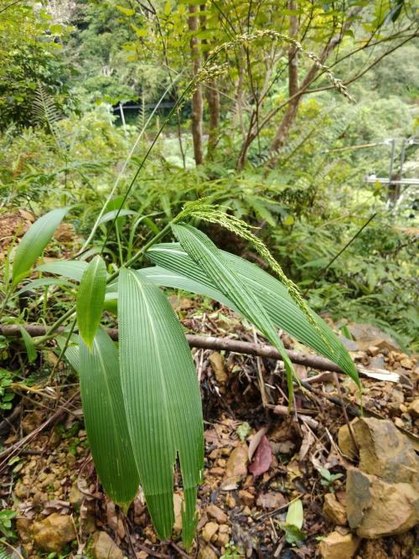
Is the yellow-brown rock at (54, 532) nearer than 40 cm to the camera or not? no
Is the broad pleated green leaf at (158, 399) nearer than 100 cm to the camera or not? yes
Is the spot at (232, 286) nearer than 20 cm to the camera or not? no
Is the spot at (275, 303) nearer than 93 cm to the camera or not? yes
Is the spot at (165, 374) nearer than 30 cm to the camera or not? no
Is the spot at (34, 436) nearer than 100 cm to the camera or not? yes
